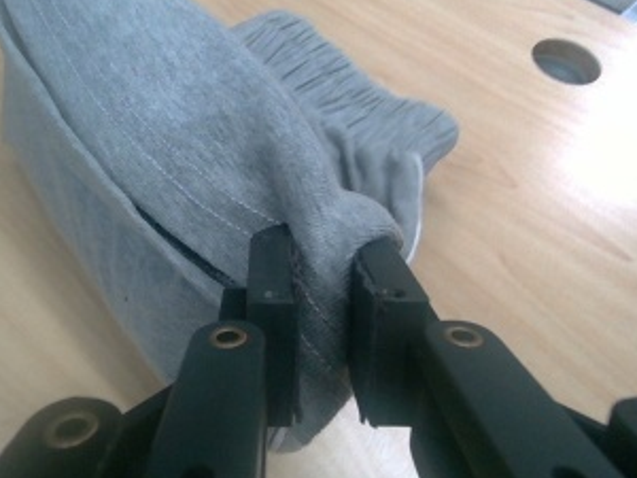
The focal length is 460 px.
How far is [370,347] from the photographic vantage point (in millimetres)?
81

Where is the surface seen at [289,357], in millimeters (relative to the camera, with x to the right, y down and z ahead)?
(-5, 20, 79)

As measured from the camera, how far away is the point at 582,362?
0.242 m

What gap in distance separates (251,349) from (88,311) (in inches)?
7.25

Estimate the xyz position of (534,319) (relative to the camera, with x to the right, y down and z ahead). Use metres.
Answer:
(0.111, 0.042, 0.250)

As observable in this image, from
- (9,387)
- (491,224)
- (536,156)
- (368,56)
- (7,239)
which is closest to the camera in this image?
(9,387)

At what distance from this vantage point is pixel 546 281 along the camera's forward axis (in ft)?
0.861

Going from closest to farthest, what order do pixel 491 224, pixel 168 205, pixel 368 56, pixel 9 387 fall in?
pixel 168 205, pixel 9 387, pixel 491 224, pixel 368 56

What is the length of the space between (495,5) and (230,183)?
0.361 meters

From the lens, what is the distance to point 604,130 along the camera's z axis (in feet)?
1.072

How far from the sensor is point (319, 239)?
98 millimetres

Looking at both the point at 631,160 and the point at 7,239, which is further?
the point at 631,160

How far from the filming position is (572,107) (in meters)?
0.334

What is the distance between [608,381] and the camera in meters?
0.239

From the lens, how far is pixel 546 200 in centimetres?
29.0

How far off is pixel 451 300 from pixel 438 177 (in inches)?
3.16

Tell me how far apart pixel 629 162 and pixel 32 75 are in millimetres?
339

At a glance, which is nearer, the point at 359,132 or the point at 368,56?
the point at 359,132

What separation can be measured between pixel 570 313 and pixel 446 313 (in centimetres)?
6.7

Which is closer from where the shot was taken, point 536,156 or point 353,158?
point 353,158

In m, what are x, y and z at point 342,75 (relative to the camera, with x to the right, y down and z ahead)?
(0.014, -0.094, 0.268)

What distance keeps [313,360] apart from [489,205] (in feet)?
0.713

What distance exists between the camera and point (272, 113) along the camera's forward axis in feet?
0.377
